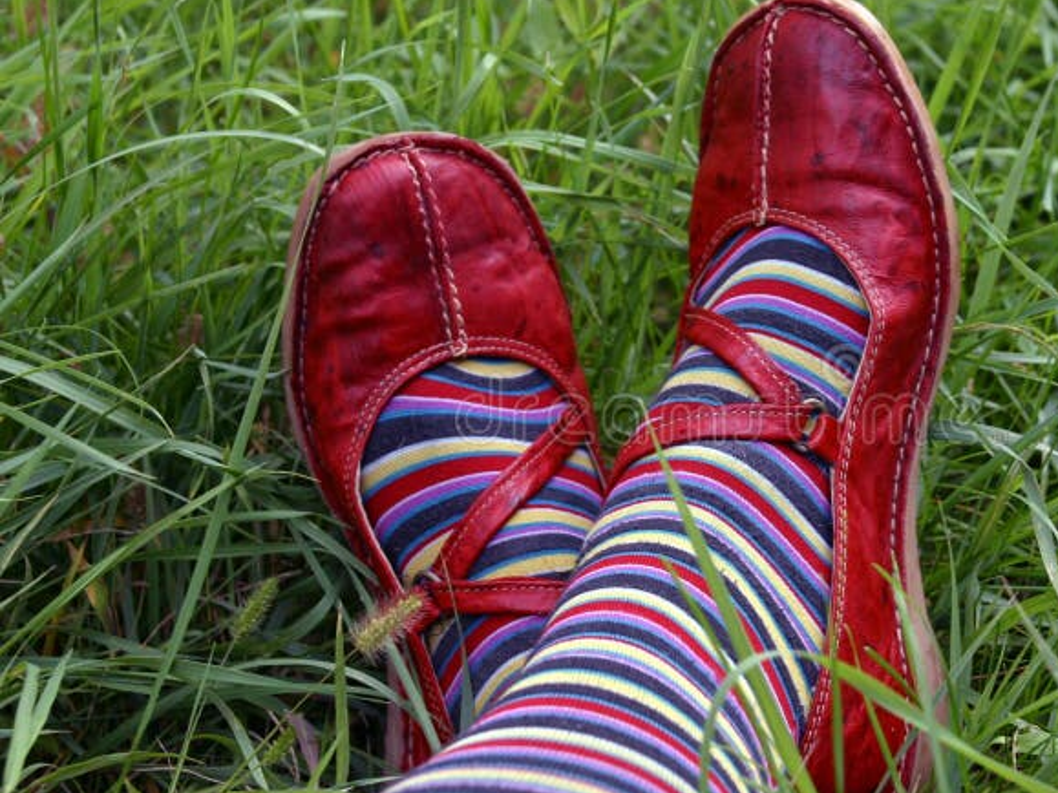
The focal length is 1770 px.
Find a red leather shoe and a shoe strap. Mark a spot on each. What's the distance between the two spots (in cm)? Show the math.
Red leather shoe: at (901, 249), depth ~ 51.9 cm
Shoe strap: at (488, 523), depth ~ 51.2 cm
Offset in the image plane ~ 14.5 cm
Depth offset = 51.9 - 51.2 = 0.7 cm
Total distance = sqrt(offset in the image plane**2 + depth offset**2) = sqrt(14.5**2 + 0.7**2) = 14.5 cm
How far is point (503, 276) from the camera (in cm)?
53.6
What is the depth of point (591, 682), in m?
0.412
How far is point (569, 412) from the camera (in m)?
0.540
